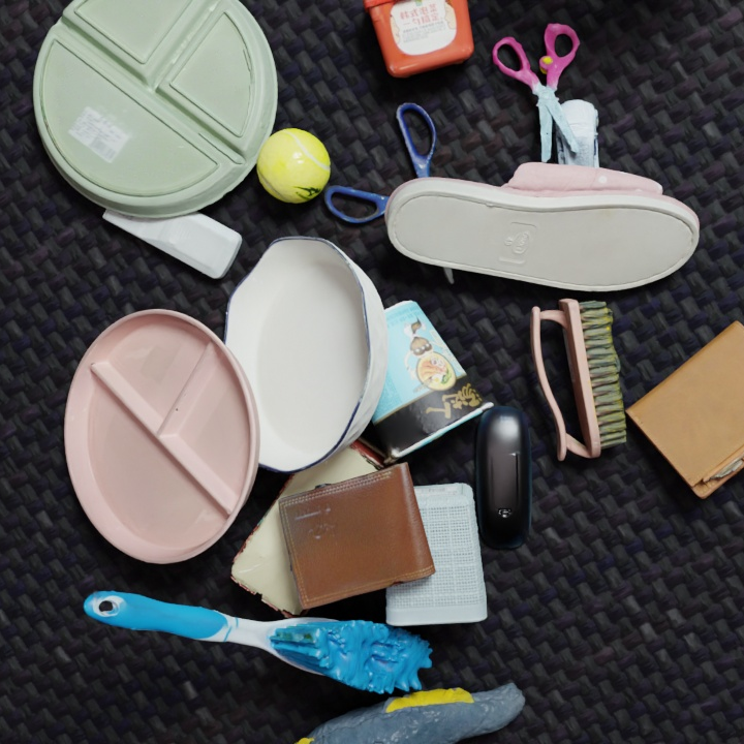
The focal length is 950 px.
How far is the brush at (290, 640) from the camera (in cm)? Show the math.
Edges: (93, 592), (431, 667)
Actual span across the view ~ 29.6 cm
Span in pixels = sqrt((431 - 93)**2 + (667 - 592)**2) = 346 px
Distance = focal length * actual span / span in pixels = 950 * 29.6 / 346 = 81.3 cm
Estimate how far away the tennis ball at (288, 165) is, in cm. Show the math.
Edges: (293, 128), (293, 203)
Actual span across the view ~ 6.8 cm
Span in pixels = 203 - 128 = 75 px
Distance = focal length * actual span / span in pixels = 950 * 6.8 / 75 = 86.1 cm
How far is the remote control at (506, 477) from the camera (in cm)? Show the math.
Edges: (503, 405), (503, 549)
Actual span across the view ~ 13.4 cm
Span in pixels = 549 - 405 = 144 px
Distance = focal length * actual span / span in pixels = 950 * 13.4 / 144 = 88.4 cm
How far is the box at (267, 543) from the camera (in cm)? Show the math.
Edges: (363, 441), (270, 607)
Actual span across the view ~ 17.6 cm
Span in pixels = sqrt((363 - 270)**2 + (607 - 441)**2) = 190 px
Distance = focal length * actual span / span in pixels = 950 * 17.6 / 190 = 88.0 cm
